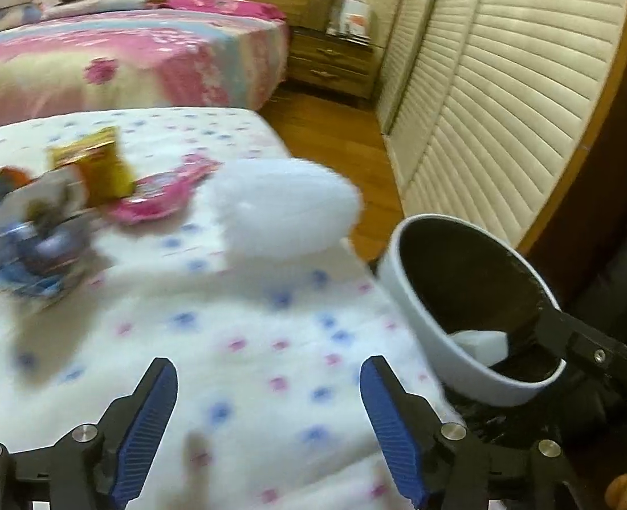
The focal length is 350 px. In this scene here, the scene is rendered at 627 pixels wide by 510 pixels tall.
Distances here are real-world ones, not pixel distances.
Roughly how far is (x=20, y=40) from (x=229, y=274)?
46.28 inches

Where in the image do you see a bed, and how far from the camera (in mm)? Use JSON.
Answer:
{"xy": [64, 65], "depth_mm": 515}

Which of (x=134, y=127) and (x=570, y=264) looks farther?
(x=570, y=264)

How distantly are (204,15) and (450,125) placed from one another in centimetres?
117.1

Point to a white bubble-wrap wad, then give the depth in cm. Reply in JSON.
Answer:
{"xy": [281, 207], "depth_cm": 19.3}

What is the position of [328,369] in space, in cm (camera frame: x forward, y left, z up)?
(17.6, -0.8, -5.7)

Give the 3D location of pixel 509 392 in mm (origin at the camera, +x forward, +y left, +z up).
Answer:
(232, -152, -100)

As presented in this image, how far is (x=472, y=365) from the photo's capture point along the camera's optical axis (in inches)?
8.95

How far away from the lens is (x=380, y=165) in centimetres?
177.2

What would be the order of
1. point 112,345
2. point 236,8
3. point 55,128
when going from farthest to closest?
1. point 236,8
2. point 55,128
3. point 112,345

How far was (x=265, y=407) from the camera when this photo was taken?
0.500ft

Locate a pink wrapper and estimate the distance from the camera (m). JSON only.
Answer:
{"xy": [155, 196], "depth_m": 0.217}

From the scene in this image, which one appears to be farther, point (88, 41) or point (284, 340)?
point (88, 41)

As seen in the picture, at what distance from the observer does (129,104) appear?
56.1cm

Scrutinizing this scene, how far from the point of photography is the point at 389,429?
8.9cm

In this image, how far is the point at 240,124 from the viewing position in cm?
37.4

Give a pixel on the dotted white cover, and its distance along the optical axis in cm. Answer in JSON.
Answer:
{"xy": [241, 356], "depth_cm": 16.9}

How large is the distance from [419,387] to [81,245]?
0.646ft

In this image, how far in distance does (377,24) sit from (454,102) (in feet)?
5.41

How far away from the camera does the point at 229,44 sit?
0.95 m

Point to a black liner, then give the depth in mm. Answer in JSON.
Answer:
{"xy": [435, 293], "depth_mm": 395}

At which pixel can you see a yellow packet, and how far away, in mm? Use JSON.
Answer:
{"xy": [96, 168], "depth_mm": 200}

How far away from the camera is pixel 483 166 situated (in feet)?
2.71
